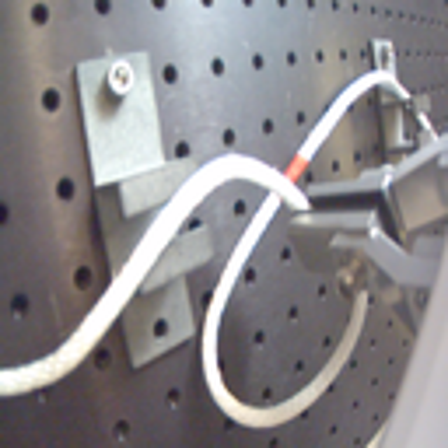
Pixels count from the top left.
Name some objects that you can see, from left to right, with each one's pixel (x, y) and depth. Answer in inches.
- silver screw: [120, 75]; 5.0 in
- gray metal bracket: [131, 169]; 5.2 in
- gray metal bracket: [383, 54]; 9.6 in

